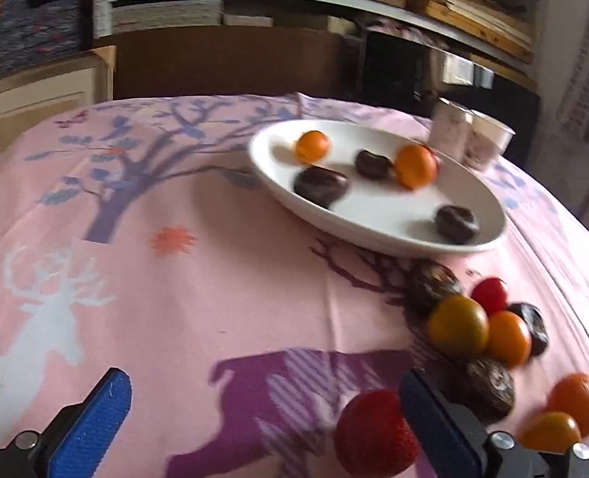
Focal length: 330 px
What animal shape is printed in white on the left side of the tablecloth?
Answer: A deer with antlers
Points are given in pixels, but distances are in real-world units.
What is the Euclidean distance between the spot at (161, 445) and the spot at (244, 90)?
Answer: 1153 millimetres
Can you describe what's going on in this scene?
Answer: A gripper with blue-padded fingers is reaching over a table covered with a pink patterned cloth. Small round red, orange and dark brown items lie near the gripper, and a white oval dish behind them holds a few orange and dark ones. Two small cup-like objects stand behind the dish.
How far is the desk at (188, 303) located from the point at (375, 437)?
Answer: 125 millimetres
